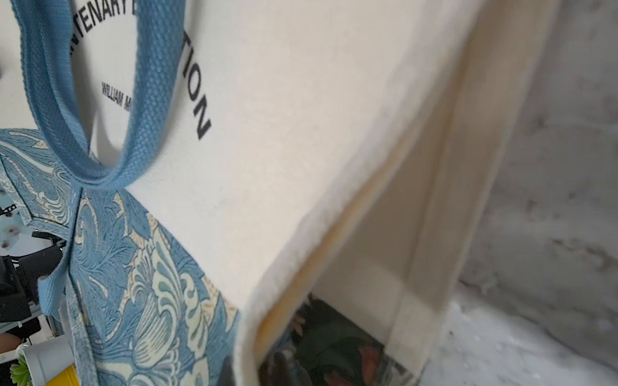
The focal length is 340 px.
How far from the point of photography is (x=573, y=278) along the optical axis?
0.313ft

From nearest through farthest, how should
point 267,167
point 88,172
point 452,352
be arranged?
point 267,167 → point 452,352 → point 88,172

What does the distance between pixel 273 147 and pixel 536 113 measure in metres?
0.06

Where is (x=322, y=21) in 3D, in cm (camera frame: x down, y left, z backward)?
(-3.4, -0.2, -7.4)

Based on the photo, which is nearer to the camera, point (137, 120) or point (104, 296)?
point (137, 120)

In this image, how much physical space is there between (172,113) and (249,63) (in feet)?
0.15

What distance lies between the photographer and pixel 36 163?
0.797 ft

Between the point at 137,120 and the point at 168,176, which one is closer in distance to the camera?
the point at 137,120

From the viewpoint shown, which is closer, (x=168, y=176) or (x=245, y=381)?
(x=245, y=381)

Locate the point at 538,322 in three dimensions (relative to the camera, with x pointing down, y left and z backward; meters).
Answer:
(0.031, -0.058, -0.103)

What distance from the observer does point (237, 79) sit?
0.10 m

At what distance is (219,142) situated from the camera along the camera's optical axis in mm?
108

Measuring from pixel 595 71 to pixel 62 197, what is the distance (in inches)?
12.31

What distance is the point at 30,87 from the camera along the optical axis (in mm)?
173

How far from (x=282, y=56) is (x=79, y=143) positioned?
173 mm

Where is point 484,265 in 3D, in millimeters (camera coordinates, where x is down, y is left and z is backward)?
(18, -47, -106)

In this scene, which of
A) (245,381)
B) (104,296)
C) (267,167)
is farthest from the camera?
(104,296)

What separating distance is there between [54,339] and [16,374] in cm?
9.2

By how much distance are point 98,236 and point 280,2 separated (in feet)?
0.72

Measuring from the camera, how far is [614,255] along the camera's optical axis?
9.0cm

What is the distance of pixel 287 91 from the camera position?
8.5cm

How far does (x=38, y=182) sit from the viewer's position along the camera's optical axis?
0.26 m

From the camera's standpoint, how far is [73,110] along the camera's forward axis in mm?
186
